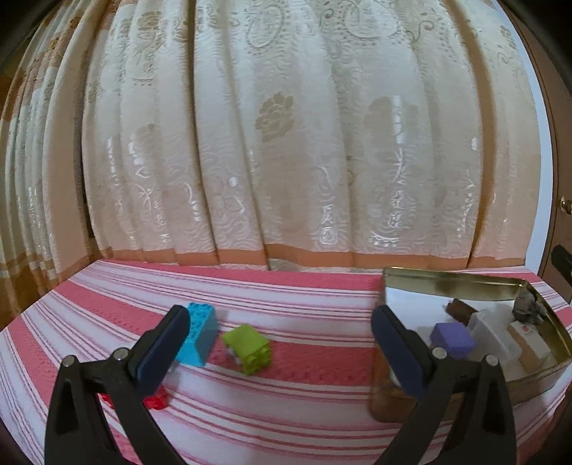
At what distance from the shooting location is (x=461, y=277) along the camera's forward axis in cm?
23.9

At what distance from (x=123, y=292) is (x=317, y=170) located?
0.391 meters

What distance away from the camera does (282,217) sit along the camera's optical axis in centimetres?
37.6

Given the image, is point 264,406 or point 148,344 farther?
point 264,406

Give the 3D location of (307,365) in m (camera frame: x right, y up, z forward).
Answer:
(0.027, -0.121, 0.196)

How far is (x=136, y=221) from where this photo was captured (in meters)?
0.399

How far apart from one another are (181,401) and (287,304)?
7.45 inches

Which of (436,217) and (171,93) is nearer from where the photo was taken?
(171,93)

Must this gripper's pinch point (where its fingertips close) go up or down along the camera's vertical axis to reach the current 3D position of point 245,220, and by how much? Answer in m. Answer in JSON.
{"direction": "up", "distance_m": 0.075}

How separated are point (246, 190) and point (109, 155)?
0.335 meters

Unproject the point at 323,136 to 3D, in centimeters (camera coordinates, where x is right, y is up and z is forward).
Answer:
(6.3, 15.8, 28.9)

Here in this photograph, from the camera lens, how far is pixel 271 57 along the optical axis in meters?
0.266

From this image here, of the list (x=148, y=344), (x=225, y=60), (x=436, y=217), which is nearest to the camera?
(x=148, y=344)

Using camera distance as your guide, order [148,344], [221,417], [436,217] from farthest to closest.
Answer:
[436,217] > [221,417] > [148,344]

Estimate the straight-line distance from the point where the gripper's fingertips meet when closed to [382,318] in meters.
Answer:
0.063

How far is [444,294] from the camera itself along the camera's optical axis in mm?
255

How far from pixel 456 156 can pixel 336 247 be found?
284mm

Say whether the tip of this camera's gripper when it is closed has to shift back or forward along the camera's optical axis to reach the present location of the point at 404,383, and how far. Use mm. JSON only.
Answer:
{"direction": "back", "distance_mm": 68}

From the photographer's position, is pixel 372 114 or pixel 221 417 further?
pixel 372 114

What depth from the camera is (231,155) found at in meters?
0.311

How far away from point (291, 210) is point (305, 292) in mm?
136

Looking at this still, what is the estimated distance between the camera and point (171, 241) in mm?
410

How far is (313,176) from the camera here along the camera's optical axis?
0.320 meters

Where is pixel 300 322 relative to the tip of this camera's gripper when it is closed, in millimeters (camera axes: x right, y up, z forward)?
(26, -62, 130)

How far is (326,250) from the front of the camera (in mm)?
365

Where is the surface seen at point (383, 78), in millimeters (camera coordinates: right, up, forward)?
(162, 261, 240)

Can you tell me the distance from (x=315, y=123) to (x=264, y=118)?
95 millimetres
